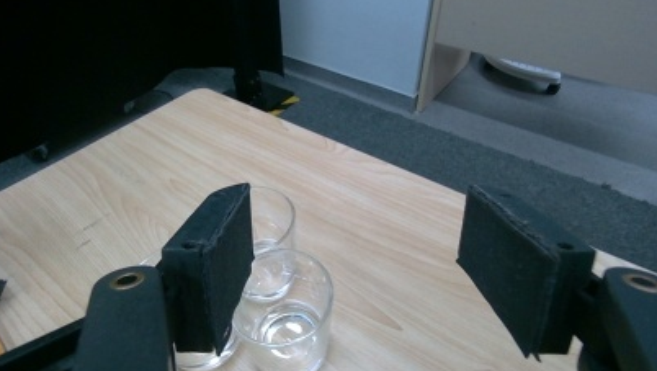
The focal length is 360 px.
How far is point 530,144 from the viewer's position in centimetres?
140.5

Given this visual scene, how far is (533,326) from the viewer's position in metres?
0.070

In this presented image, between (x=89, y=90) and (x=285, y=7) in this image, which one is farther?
(x=285, y=7)

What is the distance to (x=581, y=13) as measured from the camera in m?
1.060

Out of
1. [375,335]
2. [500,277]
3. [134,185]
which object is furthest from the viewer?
[134,185]

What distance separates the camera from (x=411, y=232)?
381 mm

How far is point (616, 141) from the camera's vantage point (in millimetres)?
1405

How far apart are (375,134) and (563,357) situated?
1.238 metres

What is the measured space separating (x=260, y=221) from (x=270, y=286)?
2.21 inches

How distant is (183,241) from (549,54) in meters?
1.416

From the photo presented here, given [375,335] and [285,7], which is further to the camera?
[285,7]

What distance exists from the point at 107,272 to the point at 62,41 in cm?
126.2

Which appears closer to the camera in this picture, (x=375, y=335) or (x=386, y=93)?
(x=375, y=335)

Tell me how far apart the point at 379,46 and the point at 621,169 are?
3.378 ft

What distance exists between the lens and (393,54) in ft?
4.951

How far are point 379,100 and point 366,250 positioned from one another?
1.381 meters

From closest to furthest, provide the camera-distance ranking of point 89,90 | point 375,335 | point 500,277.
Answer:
point 500,277 < point 375,335 < point 89,90

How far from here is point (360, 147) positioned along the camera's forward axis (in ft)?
4.658

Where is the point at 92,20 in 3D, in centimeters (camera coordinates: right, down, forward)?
(-85.4, -59.8, 126.5)

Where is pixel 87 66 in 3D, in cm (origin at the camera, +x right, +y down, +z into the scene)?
(-90.6, -44.9, 131.5)

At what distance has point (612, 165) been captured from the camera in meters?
1.306

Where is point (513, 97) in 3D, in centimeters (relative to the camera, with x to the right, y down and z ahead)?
(86.3, -41.1, 164.9)

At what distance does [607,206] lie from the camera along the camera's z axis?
117.3cm
